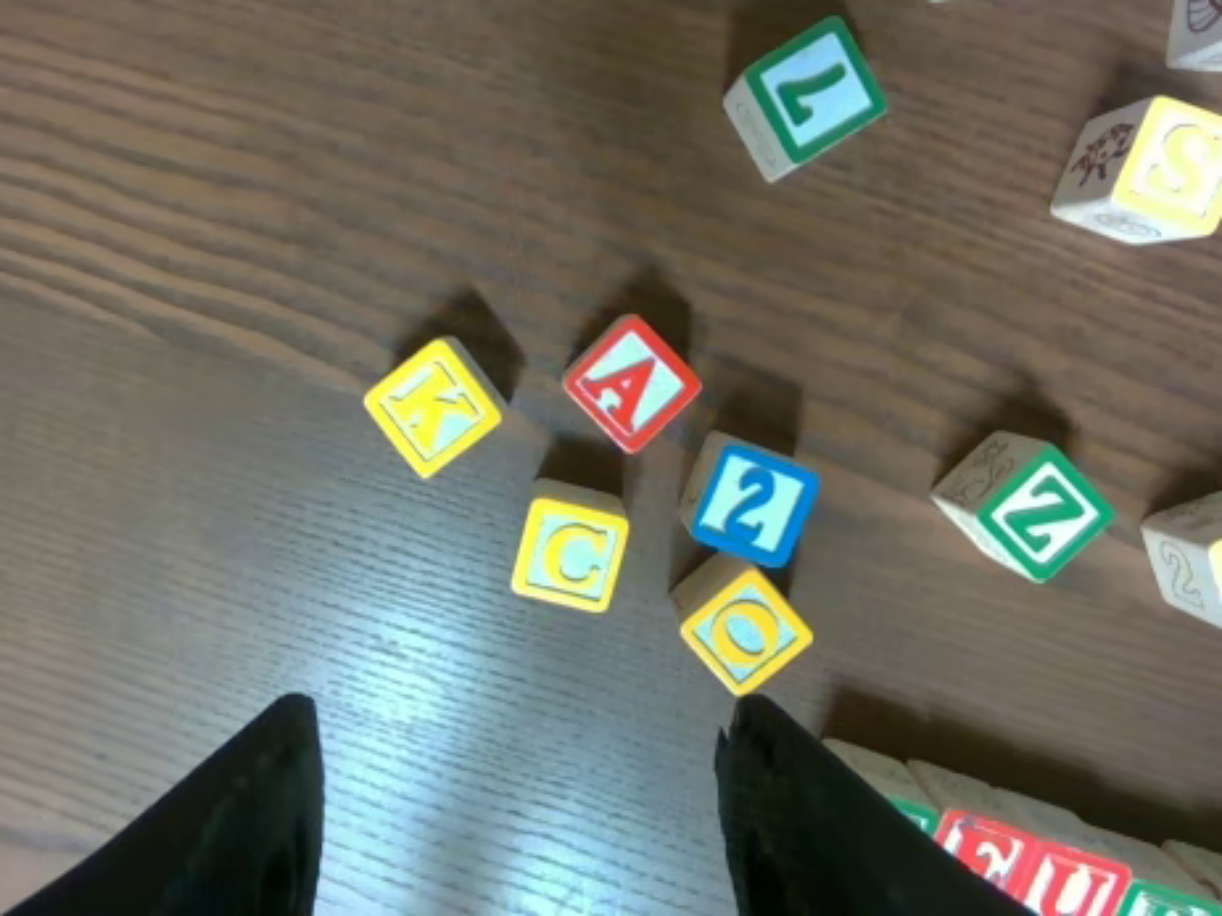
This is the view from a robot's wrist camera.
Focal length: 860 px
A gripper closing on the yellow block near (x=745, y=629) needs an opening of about 3.7 cm.
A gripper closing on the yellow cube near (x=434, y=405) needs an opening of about 3.3 cm.
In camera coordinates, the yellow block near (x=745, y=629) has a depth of 25.3 cm.
